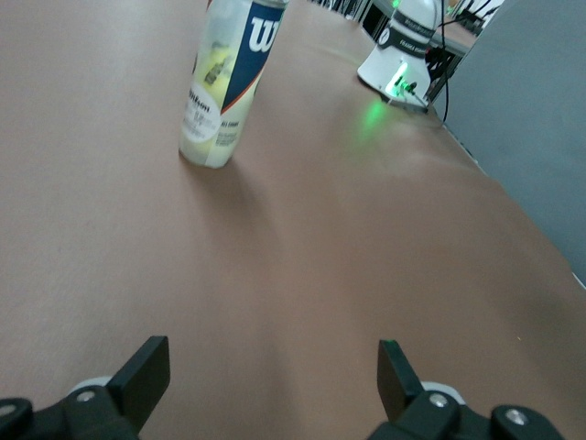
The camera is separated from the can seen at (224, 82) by 378 mm.
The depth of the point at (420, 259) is 506 mm.
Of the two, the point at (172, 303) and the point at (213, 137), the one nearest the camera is the point at (172, 303).
